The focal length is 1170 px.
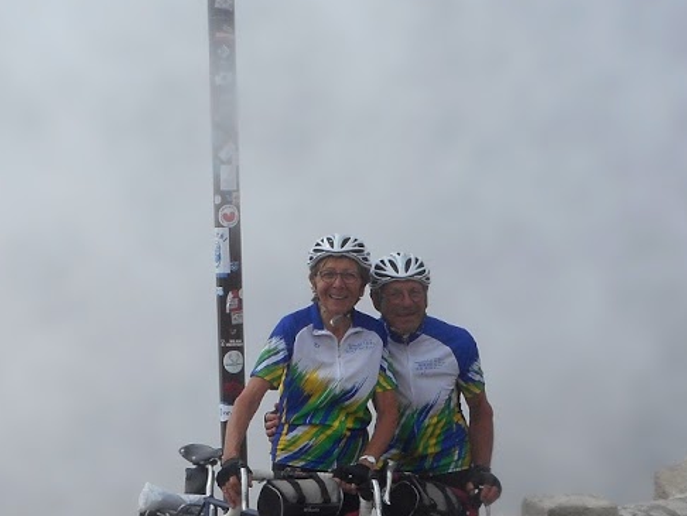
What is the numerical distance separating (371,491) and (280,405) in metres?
0.45

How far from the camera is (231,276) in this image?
209 inches

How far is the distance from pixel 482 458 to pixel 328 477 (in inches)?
30.9

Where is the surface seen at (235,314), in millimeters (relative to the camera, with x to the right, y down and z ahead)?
(-490, 259, 5297)

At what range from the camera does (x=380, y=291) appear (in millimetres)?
4306

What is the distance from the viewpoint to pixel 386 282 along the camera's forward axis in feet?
14.0

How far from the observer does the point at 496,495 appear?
4.25 meters

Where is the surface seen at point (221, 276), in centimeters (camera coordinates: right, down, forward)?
(-55, 9, 530)

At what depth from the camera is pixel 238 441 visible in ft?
13.9

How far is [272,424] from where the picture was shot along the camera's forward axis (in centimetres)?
428

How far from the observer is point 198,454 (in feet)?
14.4

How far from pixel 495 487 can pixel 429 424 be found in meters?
0.34

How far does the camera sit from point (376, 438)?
4.14 metres

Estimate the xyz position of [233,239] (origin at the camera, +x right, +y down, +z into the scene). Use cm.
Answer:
(-50, -8, 532)

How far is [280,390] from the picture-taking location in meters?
4.12

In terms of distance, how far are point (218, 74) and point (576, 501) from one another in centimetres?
284
